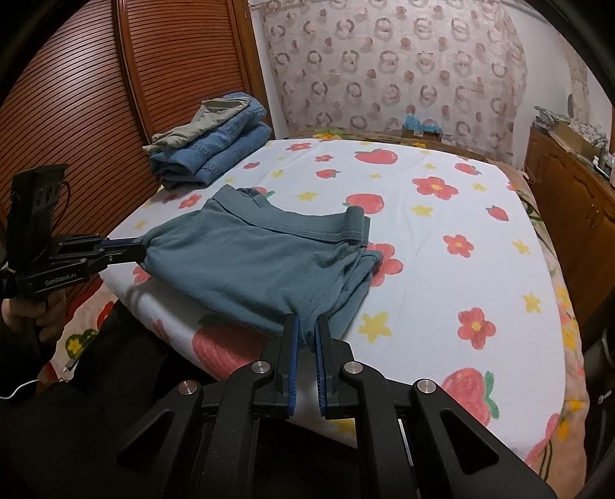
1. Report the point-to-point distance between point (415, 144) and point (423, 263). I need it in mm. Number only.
1340
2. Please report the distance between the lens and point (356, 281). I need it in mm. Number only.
182
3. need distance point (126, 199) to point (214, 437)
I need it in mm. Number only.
971
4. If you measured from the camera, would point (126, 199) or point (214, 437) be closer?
point (214, 437)
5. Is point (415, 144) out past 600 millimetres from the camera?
yes
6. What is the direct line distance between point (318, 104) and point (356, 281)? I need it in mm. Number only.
2293
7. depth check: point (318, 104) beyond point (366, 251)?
yes
